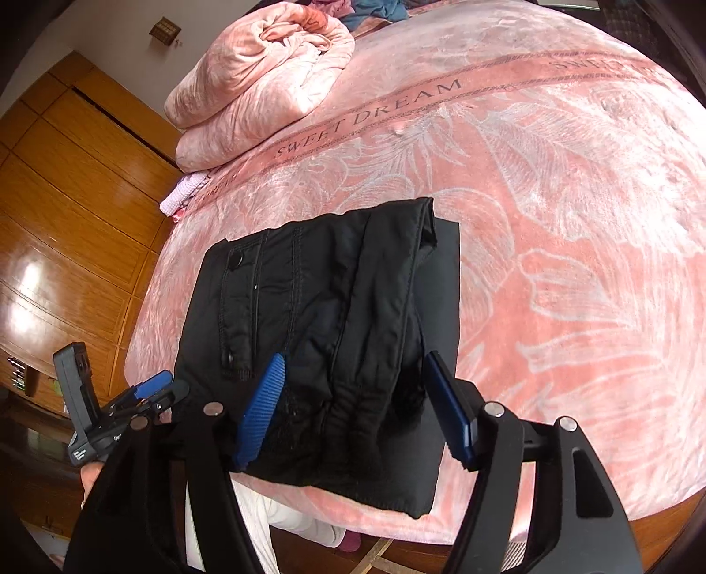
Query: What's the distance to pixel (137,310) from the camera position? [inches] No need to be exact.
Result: 60
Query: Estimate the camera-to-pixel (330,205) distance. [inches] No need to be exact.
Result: 13
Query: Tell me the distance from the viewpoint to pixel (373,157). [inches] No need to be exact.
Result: 13
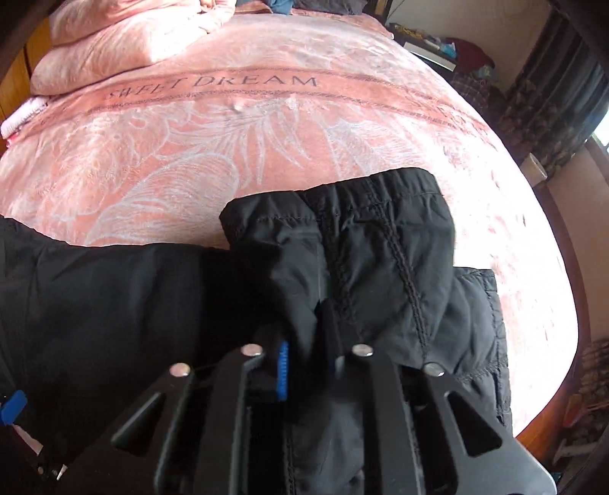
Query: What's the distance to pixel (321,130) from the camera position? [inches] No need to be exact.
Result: 10
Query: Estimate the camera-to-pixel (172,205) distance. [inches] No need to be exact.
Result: 7
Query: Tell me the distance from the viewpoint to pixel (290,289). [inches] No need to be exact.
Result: 4
